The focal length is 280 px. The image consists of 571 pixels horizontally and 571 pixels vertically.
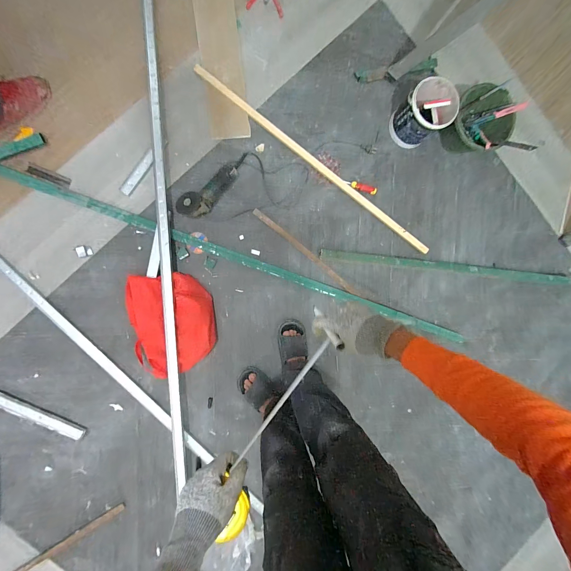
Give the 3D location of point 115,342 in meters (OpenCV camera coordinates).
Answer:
(-0.668, 0.225, 1.115)

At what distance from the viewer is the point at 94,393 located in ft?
3.701

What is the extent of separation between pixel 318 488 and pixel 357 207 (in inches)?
40.10

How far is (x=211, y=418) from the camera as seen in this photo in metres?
1.196

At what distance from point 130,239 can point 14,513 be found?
1188 mm

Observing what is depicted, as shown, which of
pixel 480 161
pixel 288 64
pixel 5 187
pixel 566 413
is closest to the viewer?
pixel 566 413

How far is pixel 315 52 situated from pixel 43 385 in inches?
68.59

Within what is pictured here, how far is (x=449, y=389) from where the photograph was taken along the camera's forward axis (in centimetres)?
40.3

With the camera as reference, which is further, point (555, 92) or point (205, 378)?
point (555, 92)

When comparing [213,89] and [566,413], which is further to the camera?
[213,89]

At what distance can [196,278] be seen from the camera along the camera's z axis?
114.3cm

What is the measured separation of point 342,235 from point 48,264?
3.807 ft

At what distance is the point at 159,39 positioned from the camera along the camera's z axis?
1076 millimetres

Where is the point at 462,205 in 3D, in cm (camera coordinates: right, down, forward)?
(83.2, -37.7, 133.3)

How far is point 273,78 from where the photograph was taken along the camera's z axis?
3.859 ft

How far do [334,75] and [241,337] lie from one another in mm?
1181

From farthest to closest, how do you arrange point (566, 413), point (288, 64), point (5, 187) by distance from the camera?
point (288, 64) > point (5, 187) > point (566, 413)

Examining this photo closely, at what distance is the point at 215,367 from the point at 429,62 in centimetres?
159.0

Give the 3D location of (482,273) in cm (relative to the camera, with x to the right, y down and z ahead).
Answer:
(92.4, -5.4, 132.6)

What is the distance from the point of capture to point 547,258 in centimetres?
139.6

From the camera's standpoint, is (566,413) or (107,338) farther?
(107,338)

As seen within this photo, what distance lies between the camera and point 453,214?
52.18 inches

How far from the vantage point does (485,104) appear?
3.863 ft
